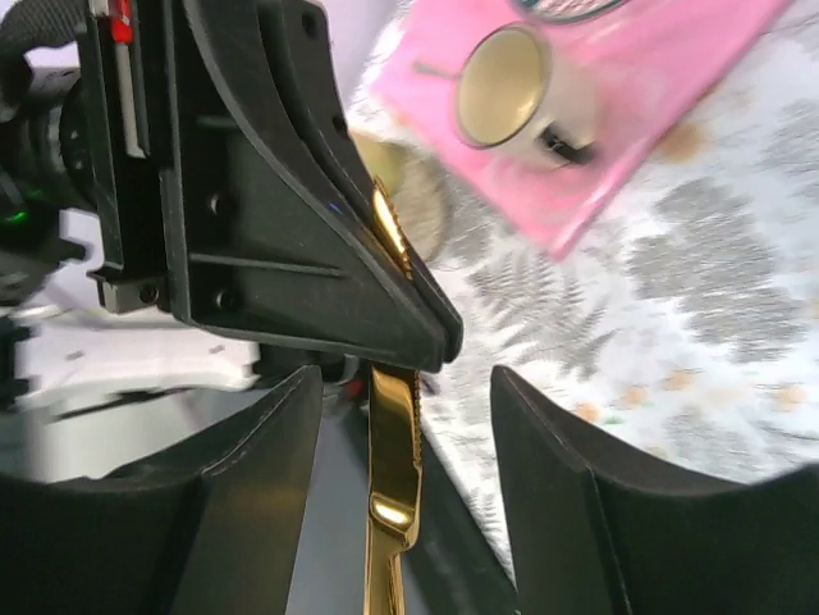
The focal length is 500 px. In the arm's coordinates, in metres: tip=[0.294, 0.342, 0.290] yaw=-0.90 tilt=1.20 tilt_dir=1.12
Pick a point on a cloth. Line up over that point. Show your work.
Cloth: pixel (672, 332)
Spot straight below the gripper: (405, 377)
Error right in the image ≈ -0.025 m, ignoring height (the point only appears right of the landing spot because of the viewpoint)
Error up in the image ≈ 0.031 m
Image right, in the arm's axes = (cos(yaw), sin(yaw)) = (cos(-0.90), sin(-0.90)) = (0.622, -0.783)
Image up, in the arm's axes = (-sin(yaw), cos(yaw)) = (0.783, 0.622)
Move = error right × image right + error up × image up = -0.025 × (0.622, -0.783) + 0.031 × (0.783, 0.622) = (0.009, 0.039) m
New position = tip + move = (0.294, 0.342) + (0.009, 0.039) = (0.303, 0.381) m
Length of the move = √(0.009² + 0.039²) = 0.040 m
Lined up already (within 0.02 m)? 0.040 ≥ 0.02, so no
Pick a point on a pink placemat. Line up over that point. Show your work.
Pink placemat: pixel (655, 54)
Spot straight below the gripper: (405, 377)
Error right in the image ≈ -0.014 m, ignoring height (the point only appears right of the landing spot because of the viewpoint)
Error up in the image ≈ 0.223 m
Image right, in the arm's axes = (cos(yaw), sin(yaw)) = (cos(-0.90), sin(-0.90)) = (0.622, -0.783)
Image up, in the arm's axes = (-sin(yaw), cos(yaw)) = (0.783, 0.622)
Move = error right × image right + error up × image up = -0.014 × (0.622, -0.783) + 0.223 × (0.783, 0.622) = (0.166, 0.150) m
New position = tip + move = (0.294, 0.342) + (0.166, 0.150) = (0.460, 0.492) m
Length of the move = √(0.166² + 0.150²) = 0.224 m
Lined up already (within 0.02 m)? 0.224 ≥ 0.02, so no
